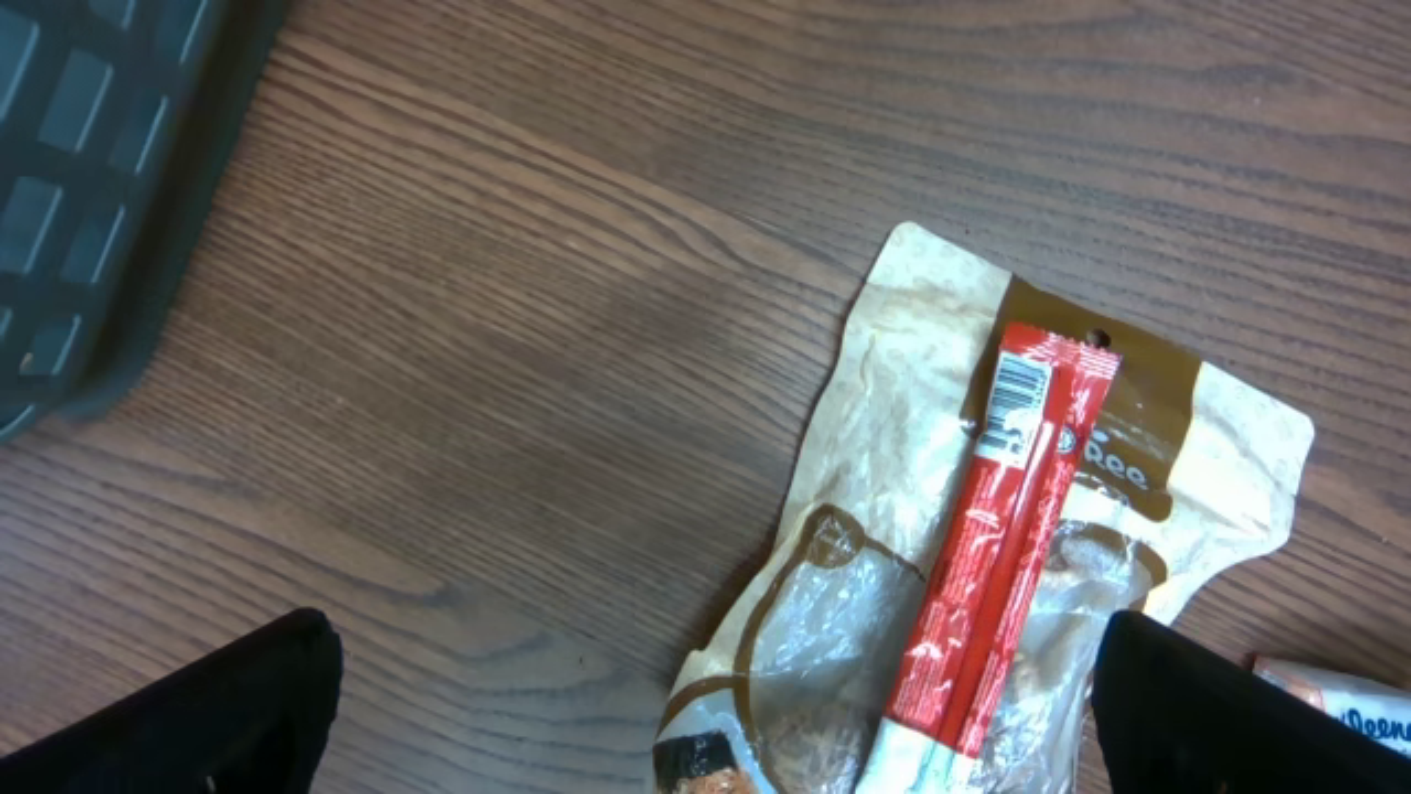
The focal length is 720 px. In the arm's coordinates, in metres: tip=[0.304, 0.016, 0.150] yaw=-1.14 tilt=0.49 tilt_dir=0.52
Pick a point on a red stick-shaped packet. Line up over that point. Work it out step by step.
Red stick-shaped packet: pixel (1054, 373)
Going straight down, the gripper lands at: (724, 510)
Gap right in the picture ≈ 0.099 m
Gap up in the picture ≈ 0.047 m
Picture right, in the arm's axes = (cos(yaw), sin(yaw)) = (cos(-1.14), sin(-1.14)) = (0.418, -0.909)
Picture up, in the arm's axes = (-sin(yaw), cos(yaw)) = (0.909, 0.418)
Move = gap right × picture right + gap up × picture up = 0.099 × (0.418, -0.909) + 0.047 × (0.909, 0.418) = (0.084, -0.070) m
Goal = tip + move = (0.304, 0.016) + (0.084, -0.070) = (0.388, -0.054) m
Distance to move = √(0.084² + (-0.070)²) = 0.109 m
Lined up before moving (within 0.02 m)? 0.109 ≥ 0.02, so no
